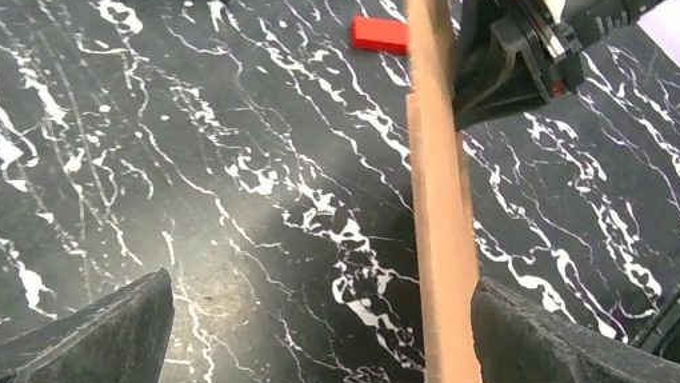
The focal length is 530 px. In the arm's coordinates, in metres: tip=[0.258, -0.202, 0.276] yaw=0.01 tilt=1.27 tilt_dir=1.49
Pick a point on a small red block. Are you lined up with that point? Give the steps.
Small red block: at (383, 35)
Where the gripper would land, going straight down: (225, 377)
Gap right in the picture ≈ 0.128 m
Gap up in the picture ≈ 0.328 m
Picture right, in the arm's axes = (cos(yaw), sin(yaw)) = (cos(0.01), sin(0.01)) = (1.000, 0.010)
Picture up, in the arm's axes = (-sin(yaw), cos(yaw)) = (-0.010, 1.000)
Move = gap right · picture right + gap up · picture up = 0.128 · (1.000, 0.010) + 0.328 · (-0.010, 1.000) = (0.125, 0.329) m
New position = tip + move = (0.258, -0.202) + (0.125, 0.329) = (0.383, 0.127) m
Length of the move = √(0.125² + 0.329²) = 0.352 m
Lined up (within 0.02 m)? 0.352 ≥ 0.02, so no
